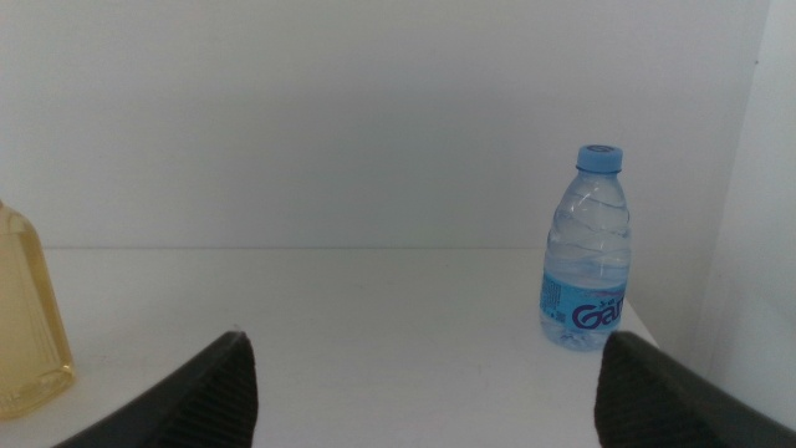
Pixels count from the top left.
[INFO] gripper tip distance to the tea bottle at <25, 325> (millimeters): 380
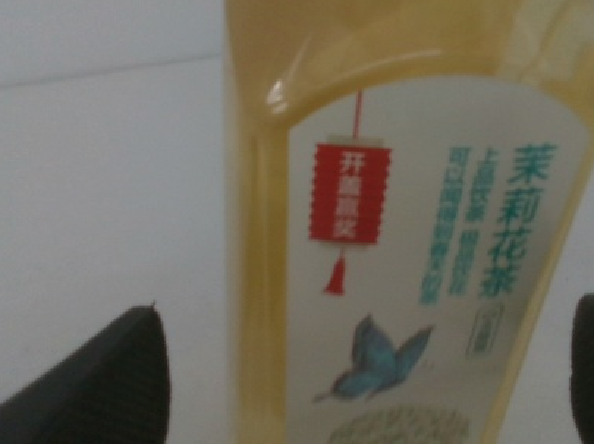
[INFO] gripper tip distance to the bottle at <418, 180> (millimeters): 41
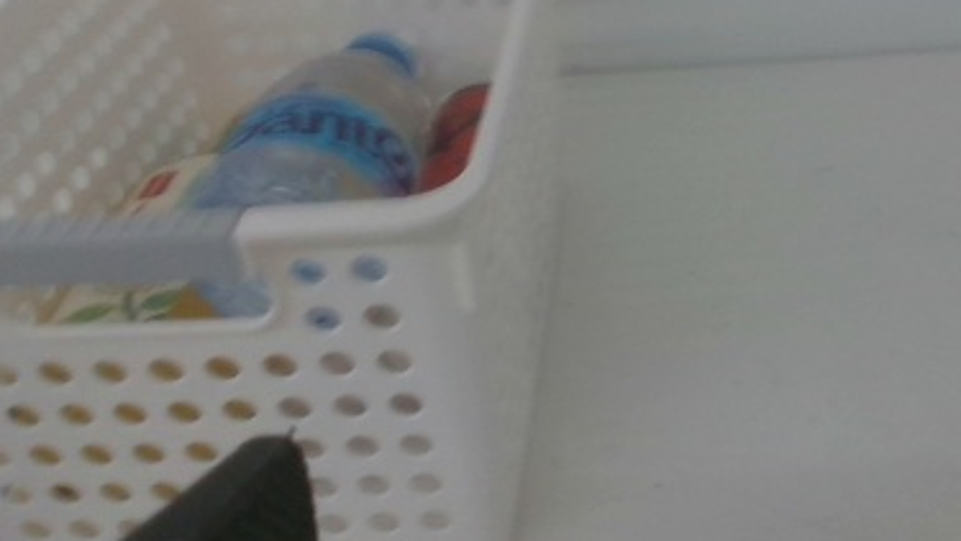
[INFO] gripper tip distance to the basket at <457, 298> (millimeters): 167
